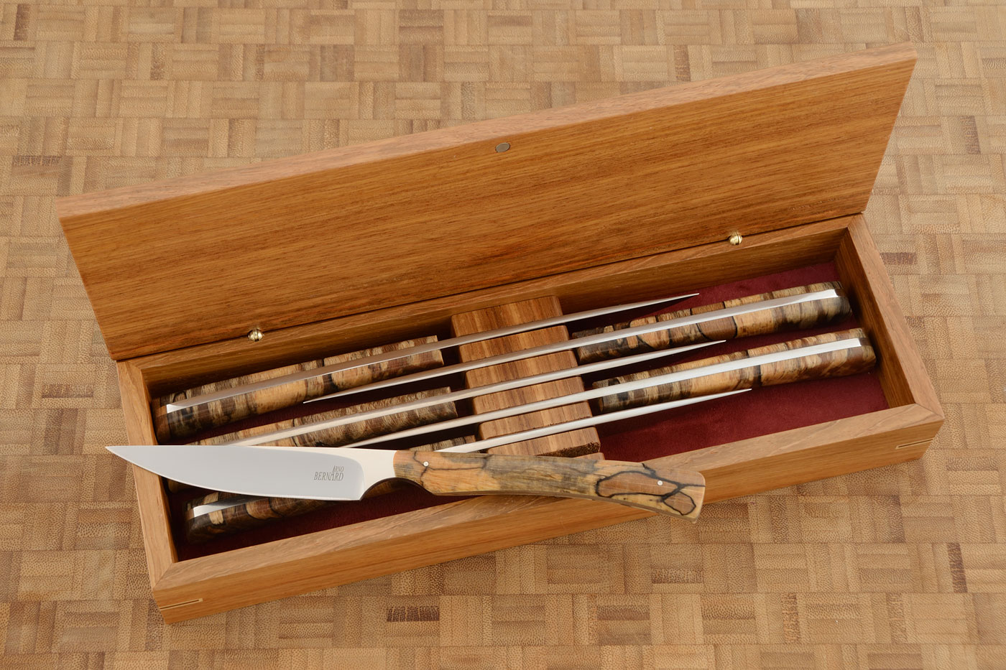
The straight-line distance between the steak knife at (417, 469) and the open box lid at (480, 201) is eleven centimetres.
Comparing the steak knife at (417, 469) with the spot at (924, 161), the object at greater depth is the spot at (924, 161).
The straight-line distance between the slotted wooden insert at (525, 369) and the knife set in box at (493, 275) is four centimetres.
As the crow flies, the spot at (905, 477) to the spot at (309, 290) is twenty-seven centimetres.
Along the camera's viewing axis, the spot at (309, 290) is sixty-nine centimetres out.
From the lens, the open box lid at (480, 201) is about sixty-seven centimetres away.
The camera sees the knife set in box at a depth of seventy-one centimetres.
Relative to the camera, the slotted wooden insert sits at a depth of seventy centimetres.
